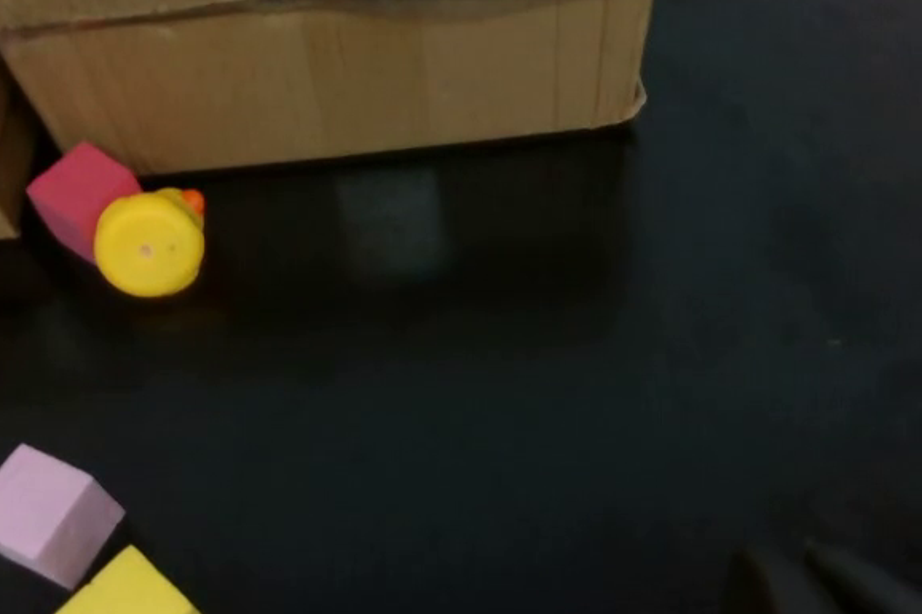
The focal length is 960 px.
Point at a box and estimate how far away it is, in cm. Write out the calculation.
Location: (200, 62)
Endpoints: (8, 62), (640, 62)
Size in pixels = 640 − 8 = 632 px
Physical size ≈ 27.5 cm
Distance from the camera = focal length × physical size / size in pixels = 960 × 27.5 / 632 = 41.8 cm
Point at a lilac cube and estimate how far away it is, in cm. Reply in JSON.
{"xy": [45, 514], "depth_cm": 35.1}
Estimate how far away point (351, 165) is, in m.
0.48
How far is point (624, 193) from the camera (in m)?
0.45
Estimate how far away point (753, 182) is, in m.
0.45
